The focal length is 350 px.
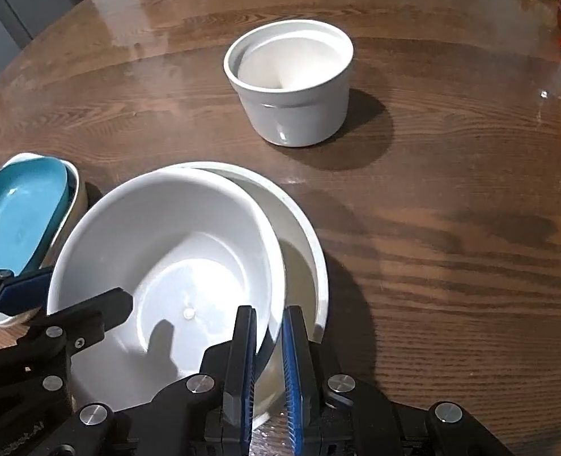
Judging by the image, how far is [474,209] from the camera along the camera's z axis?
20.4 centimetres

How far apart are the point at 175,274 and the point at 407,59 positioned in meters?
0.267

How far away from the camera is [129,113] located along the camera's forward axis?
0.304m

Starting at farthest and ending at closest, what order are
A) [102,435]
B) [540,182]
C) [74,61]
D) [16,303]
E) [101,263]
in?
[74,61] > [540,182] > [101,263] > [16,303] > [102,435]

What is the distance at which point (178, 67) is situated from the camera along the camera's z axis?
0.324 meters

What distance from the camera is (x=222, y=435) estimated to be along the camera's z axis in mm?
66

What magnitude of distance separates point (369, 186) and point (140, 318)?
16.2cm

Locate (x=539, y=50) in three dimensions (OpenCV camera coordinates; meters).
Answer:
(0.284, -0.191, 0.266)

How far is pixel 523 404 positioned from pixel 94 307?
231 millimetres

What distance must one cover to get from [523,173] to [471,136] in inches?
1.94

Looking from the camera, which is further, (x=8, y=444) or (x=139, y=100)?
(x=139, y=100)

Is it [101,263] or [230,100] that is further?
[230,100]

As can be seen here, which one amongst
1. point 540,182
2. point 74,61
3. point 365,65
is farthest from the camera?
point 74,61

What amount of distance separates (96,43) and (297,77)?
0.360 m

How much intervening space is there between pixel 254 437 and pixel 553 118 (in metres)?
0.333

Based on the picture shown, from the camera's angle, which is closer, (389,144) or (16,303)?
(16,303)

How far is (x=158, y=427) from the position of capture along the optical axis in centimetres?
6.2

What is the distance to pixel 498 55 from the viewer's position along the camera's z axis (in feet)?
0.877

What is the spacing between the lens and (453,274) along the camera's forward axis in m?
0.188

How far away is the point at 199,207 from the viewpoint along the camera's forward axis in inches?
6.39

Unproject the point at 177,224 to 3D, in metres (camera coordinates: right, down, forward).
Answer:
(-0.053, -0.002, 0.172)

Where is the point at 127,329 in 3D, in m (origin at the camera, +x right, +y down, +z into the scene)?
(-0.080, 0.054, 0.167)

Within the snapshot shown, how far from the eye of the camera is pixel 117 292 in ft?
0.478
